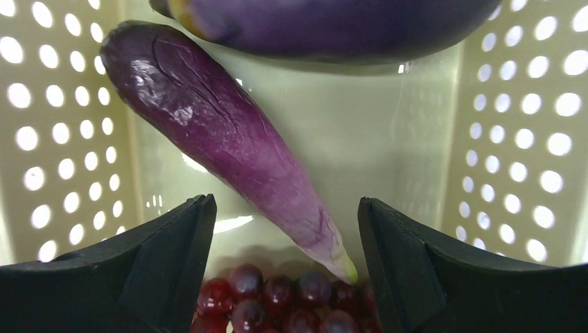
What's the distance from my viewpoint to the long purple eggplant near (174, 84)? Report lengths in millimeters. 128 millimeters
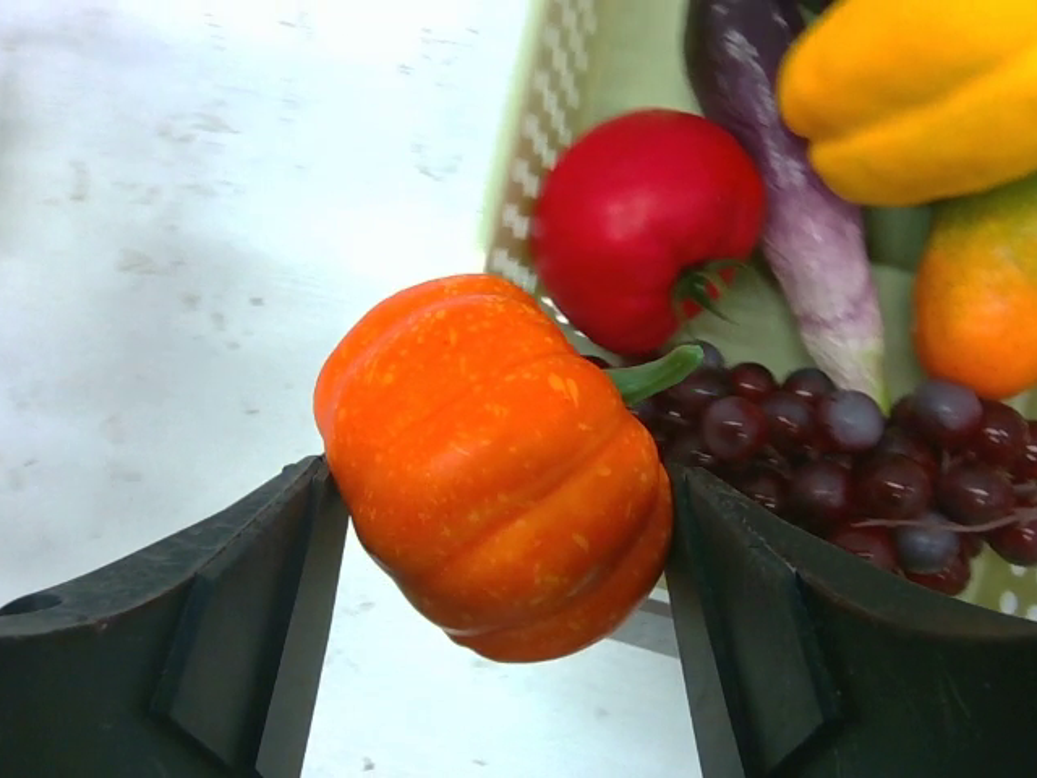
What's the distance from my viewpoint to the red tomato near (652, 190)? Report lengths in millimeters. 213 millimeters
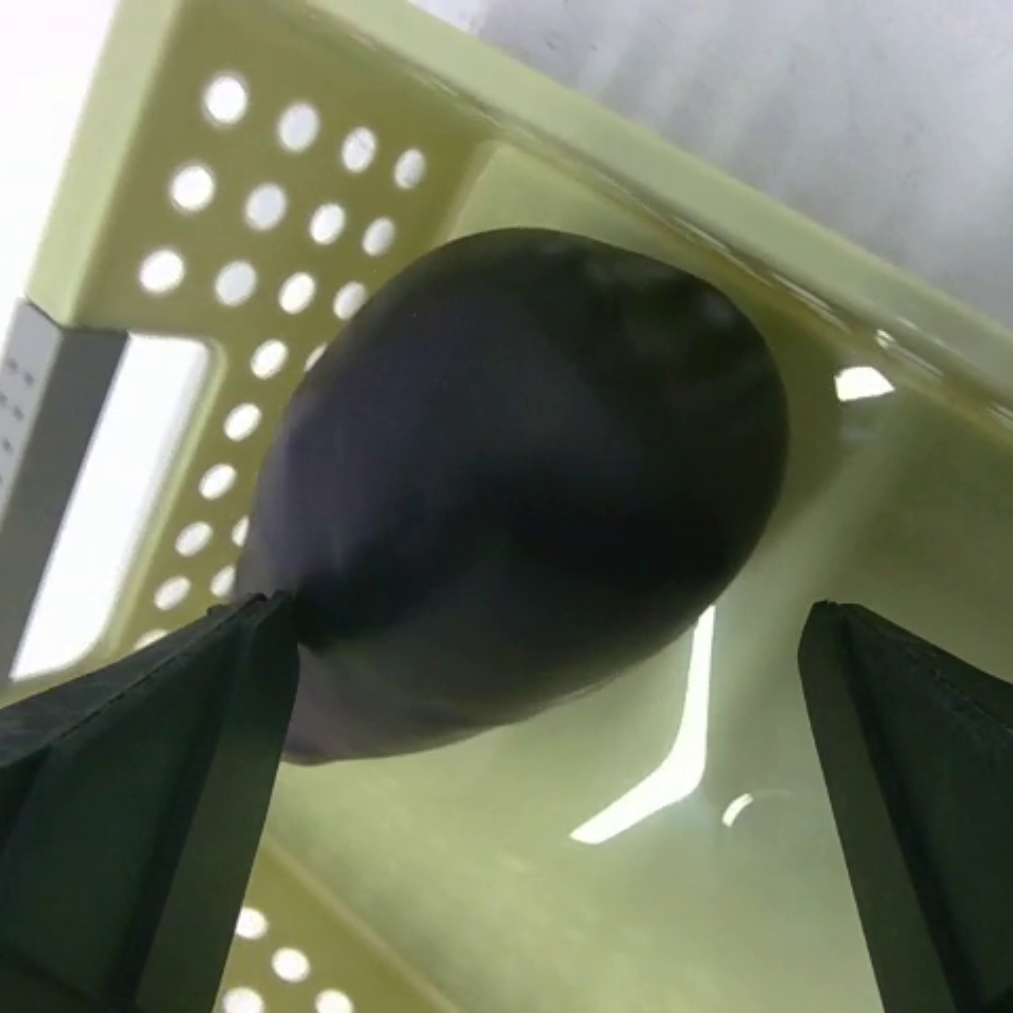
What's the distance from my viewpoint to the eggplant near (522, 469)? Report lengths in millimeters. 125 millimeters
